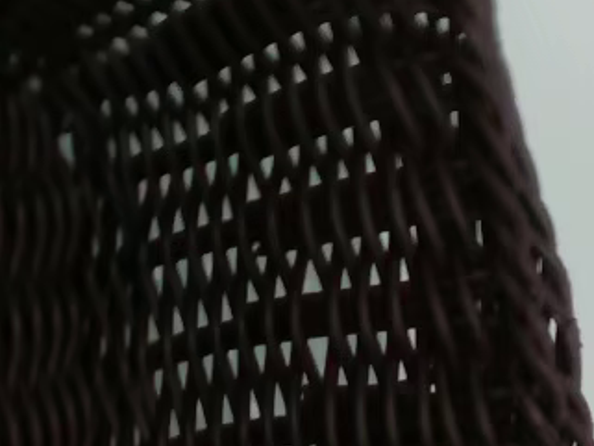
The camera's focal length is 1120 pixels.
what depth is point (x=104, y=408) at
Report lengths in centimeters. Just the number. 22.9
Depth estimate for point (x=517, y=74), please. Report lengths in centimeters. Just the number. 33.8
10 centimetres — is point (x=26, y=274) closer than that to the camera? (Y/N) N
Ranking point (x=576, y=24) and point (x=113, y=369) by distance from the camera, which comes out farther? point (x=576, y=24)
